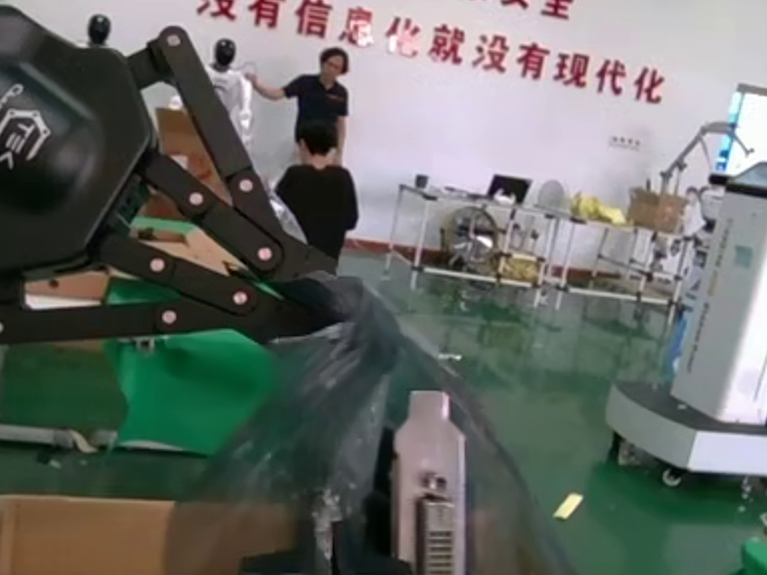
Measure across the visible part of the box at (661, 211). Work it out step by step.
True size ≈ 32.8 cm
Opposite edges: (632, 205), (680, 216)
Apparent size = √((680 - 632)² + (216 - 205)²) = 49 px
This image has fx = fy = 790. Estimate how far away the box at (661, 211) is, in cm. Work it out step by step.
Distance from the camera = focal length · true size / apparent size = 790 · 32.8 / 49 = 528.8 cm
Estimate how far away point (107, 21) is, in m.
5.186
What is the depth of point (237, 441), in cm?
17.7
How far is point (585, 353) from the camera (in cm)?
434.4
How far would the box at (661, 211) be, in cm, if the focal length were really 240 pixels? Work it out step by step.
Distance from the camera = focal length · true size / apparent size = 240 · 32.8 / 49 = 160.7 cm
